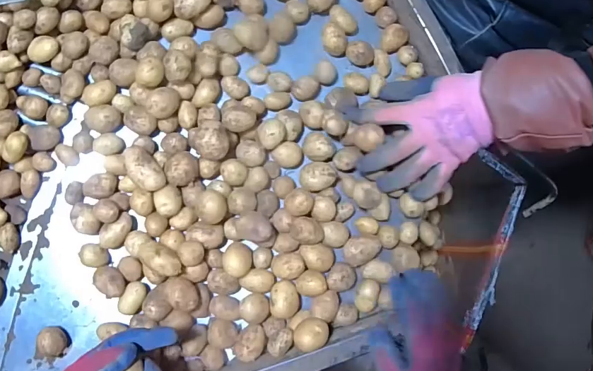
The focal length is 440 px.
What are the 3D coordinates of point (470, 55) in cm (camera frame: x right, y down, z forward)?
(21.2, -16.6, 48.9)

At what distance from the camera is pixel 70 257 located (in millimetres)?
424

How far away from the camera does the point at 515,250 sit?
1.193 metres

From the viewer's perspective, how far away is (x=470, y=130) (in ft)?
1.413

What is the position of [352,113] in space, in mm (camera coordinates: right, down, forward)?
(62, -81, 479)

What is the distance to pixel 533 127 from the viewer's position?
1.218ft

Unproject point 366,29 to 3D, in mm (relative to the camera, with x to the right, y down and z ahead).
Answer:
(90, -201, 528)

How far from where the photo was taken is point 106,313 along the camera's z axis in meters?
0.431

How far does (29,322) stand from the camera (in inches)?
16.03

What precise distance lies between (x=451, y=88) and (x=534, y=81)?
9.5 centimetres

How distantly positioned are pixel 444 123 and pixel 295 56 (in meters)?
0.194

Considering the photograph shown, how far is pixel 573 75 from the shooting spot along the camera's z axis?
34.2cm

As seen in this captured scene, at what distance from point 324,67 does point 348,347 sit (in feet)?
1.020

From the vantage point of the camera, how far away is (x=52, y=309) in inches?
16.38

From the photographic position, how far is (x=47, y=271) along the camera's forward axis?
420mm

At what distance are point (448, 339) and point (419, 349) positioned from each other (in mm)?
39
